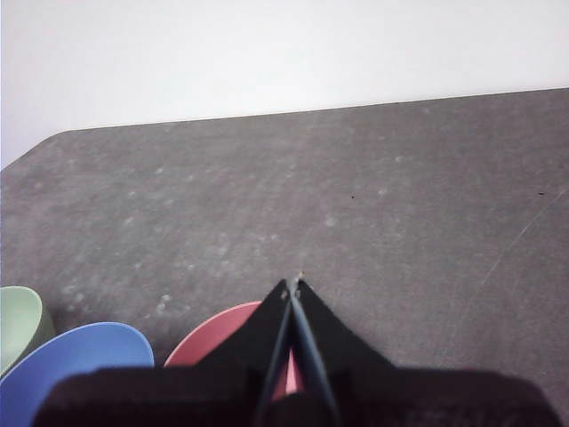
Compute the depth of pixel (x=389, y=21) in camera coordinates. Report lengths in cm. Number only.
66

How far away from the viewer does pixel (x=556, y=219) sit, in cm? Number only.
44

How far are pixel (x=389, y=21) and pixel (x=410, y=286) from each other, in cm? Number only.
46

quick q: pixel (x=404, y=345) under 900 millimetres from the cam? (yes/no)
Yes.

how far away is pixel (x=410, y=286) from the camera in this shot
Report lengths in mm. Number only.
413

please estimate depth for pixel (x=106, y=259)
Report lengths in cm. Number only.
55

